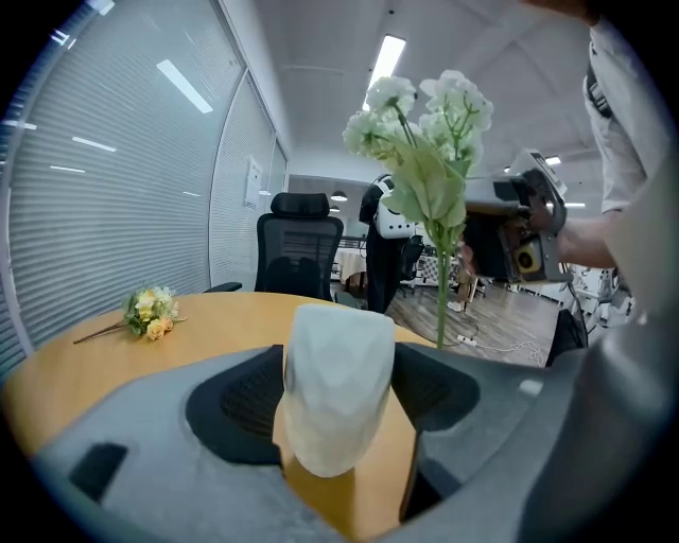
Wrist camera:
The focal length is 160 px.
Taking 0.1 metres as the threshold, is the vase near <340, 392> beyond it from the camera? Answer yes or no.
no
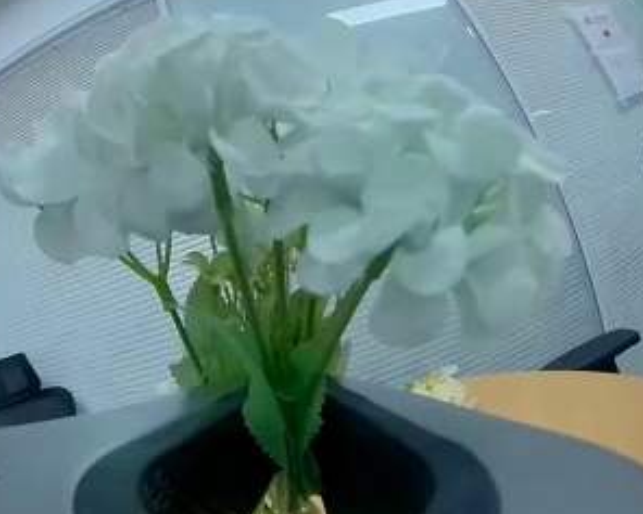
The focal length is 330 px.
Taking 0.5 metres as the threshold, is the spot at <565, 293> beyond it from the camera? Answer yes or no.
yes
